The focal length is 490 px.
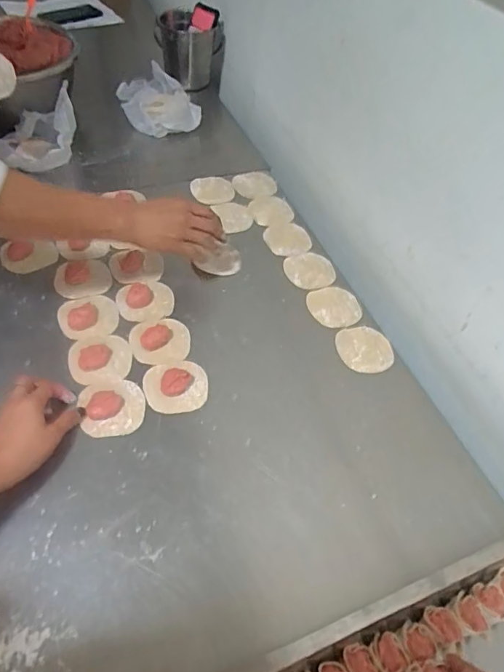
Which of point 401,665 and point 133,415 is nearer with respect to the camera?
point 401,665

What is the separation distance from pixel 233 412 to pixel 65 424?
7.76 inches

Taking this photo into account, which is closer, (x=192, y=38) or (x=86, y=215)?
(x=86, y=215)

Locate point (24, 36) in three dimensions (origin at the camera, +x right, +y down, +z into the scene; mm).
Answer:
(-434, -571, 913)

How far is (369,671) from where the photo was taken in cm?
44.0

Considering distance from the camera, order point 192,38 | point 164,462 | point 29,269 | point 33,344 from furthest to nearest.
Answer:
point 192,38, point 29,269, point 33,344, point 164,462

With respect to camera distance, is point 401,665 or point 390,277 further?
point 390,277

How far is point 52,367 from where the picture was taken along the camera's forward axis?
0.64m

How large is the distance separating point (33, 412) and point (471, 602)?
48.3 centimetres

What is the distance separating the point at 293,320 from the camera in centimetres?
71.3

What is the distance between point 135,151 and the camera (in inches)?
35.32

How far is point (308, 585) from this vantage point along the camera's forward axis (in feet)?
1.64

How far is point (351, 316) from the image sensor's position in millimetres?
727

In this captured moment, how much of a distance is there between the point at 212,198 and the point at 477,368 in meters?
0.51

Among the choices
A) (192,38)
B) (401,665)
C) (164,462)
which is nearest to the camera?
(401,665)

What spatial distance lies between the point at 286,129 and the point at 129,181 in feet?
1.23

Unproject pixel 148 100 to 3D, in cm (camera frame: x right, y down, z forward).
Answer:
(-20.4, -46.6, 95.4)

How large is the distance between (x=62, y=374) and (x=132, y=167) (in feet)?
1.52

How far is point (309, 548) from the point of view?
0.53 meters

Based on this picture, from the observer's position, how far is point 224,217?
0.85 meters

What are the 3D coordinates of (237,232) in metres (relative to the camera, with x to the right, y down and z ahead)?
(-0.025, -0.176, 0.830)

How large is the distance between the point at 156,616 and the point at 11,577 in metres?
0.15

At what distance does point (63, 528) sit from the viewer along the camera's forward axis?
20.09 inches
